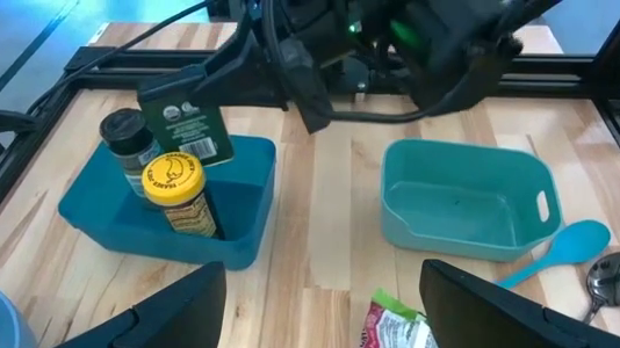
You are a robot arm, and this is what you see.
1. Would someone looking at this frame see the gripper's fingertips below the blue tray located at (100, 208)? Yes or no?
Yes.
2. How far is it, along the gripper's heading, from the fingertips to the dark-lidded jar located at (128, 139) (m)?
About 0.241 metres.
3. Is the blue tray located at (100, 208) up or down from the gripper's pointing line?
Down.
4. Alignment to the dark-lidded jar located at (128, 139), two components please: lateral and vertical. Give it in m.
0.160 metres left and 0.002 metres up.
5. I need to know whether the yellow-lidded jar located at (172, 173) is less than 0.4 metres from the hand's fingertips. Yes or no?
Yes.
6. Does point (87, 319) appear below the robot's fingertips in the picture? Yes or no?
Yes.
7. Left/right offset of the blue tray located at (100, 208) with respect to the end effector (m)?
0.214 metres left.
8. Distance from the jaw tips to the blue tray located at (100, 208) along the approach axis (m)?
About 0.270 metres.
